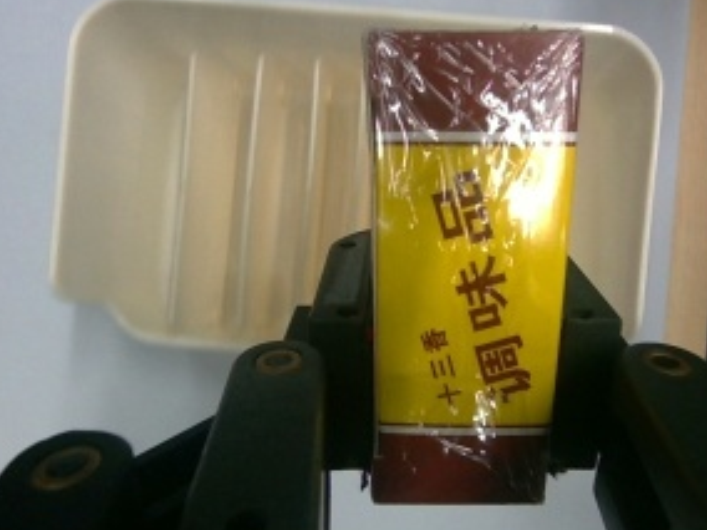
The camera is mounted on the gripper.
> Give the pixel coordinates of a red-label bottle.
not in frame
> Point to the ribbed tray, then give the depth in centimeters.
x=175, y=170, 26 cm
